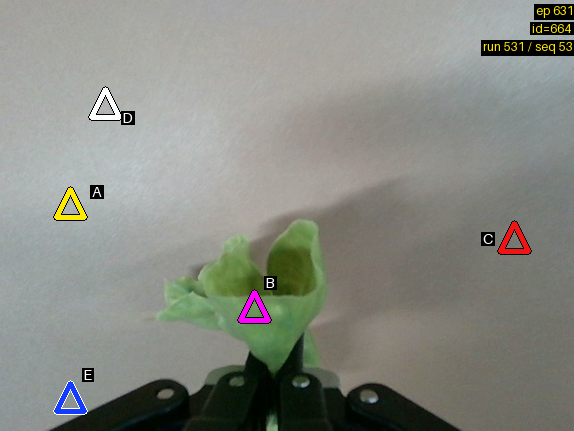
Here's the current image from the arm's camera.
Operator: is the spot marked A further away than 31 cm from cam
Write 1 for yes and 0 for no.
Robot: 0
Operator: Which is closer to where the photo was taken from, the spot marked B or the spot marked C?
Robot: spot marked B
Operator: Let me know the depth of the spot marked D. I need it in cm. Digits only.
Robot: 19.6
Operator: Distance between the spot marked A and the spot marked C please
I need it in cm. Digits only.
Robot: 22.2
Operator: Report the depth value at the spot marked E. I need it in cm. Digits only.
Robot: 22.7
